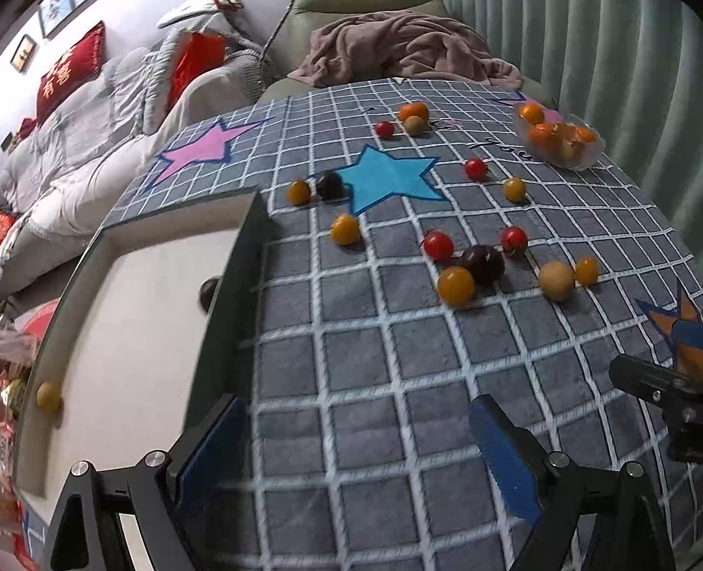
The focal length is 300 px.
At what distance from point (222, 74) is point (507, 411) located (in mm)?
1022

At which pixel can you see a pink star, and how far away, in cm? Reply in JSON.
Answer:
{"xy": [198, 148], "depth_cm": 41.6}

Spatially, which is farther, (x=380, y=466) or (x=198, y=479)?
(x=380, y=466)

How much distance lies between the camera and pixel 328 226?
23.5cm

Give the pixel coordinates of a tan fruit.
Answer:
[47,396]

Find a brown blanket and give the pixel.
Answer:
[402, 48]

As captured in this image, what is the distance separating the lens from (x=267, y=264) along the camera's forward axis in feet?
0.706

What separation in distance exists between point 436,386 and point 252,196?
184 millimetres

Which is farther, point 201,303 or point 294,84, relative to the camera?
point 294,84

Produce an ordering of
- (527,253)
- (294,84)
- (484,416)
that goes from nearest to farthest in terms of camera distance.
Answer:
(484,416) < (527,253) < (294,84)

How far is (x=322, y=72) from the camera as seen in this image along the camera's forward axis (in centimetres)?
71.8

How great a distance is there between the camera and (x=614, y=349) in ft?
0.457

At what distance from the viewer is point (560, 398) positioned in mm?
130

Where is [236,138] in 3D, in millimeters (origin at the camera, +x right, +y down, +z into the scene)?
(-179, -233, 407)

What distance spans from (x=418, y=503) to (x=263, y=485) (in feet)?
0.254

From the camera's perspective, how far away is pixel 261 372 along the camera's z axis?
0.162 meters

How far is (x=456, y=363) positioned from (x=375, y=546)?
0.105 m

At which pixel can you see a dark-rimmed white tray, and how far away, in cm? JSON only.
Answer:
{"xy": [252, 252], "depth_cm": 20.7}

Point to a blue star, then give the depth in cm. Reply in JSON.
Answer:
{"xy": [388, 174], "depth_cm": 27.5}

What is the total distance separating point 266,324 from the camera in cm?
18.1

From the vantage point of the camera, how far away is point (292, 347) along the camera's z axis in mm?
170

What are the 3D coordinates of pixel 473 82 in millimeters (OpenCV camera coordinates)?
(355, -620, 695)

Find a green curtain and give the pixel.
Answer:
(621,53)
